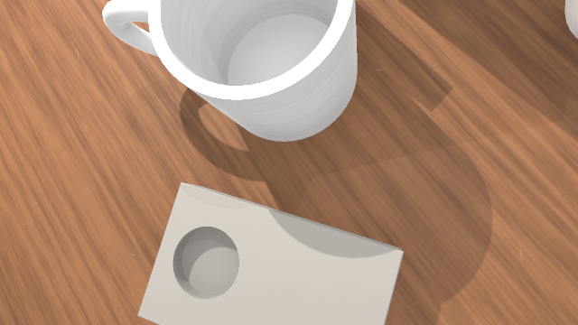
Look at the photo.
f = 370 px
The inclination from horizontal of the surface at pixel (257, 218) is 0 deg.
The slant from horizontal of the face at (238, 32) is 89 deg.
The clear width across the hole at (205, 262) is 3.3 cm.
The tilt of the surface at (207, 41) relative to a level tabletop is 90 deg.
